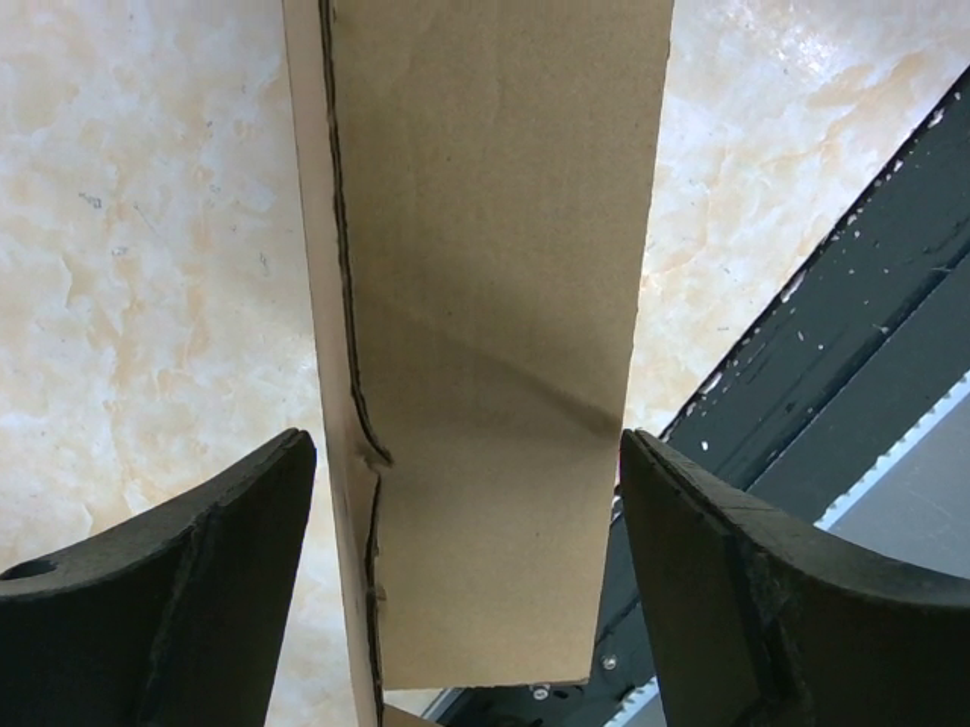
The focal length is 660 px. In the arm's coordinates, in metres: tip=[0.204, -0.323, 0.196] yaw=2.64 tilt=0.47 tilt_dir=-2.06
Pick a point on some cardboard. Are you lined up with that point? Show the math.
Cardboard: pixel (484, 106)
Going straight down, the gripper lands at: (465, 439)
Offset right in the image ≈ 0.004 m
Offset up in the image ≈ 0.073 m
Image right, in the arm's axes = (cos(yaw), sin(yaw)) = (cos(2.64), sin(2.64)) = (-0.877, 0.481)
Image up, in the arm's axes = (-sin(yaw), cos(yaw)) = (-0.481, -0.877)
Move = offset right * image right + offset up * image up = 0.004 * (-0.877, 0.481) + 0.073 * (-0.481, -0.877) = (-0.039, -0.062) m
New position = tip + move = (0.204, -0.323) + (-0.039, -0.062) = (0.165, -0.385) m
Length of the move = sqrt((-0.039)^2 + (-0.062)^2) = 0.073 m
Lined up (within 0.02 m)? 0.073 >= 0.02, so no
